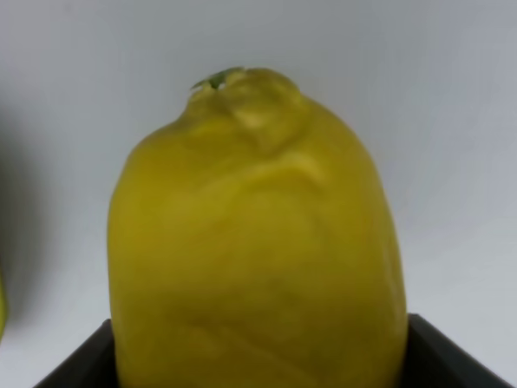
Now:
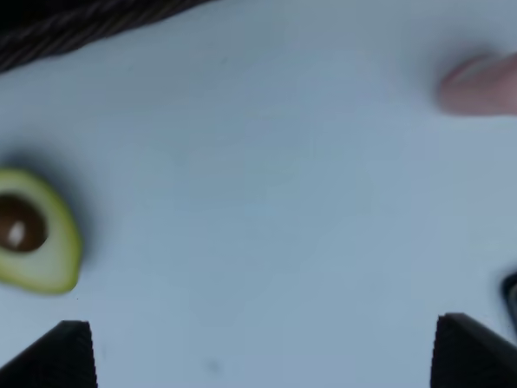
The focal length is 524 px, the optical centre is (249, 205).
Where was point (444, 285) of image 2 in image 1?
out of view
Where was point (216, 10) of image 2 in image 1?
out of view
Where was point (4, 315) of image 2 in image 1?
out of view
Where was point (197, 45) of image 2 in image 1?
out of view
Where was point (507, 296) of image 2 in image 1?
out of view
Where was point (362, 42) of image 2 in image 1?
out of view
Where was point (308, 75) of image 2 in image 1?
out of view
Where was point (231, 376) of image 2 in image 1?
out of view
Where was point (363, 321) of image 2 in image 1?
out of view
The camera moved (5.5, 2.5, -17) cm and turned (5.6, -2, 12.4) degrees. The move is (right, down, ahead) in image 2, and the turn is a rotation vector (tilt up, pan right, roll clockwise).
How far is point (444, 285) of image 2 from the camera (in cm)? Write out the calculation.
In image 1: out of view, so can't triangulate
Depth ~ 35.4 cm
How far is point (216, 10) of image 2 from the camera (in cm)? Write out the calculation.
In image 1: out of view, so can't triangulate
Depth ~ 31.8 cm
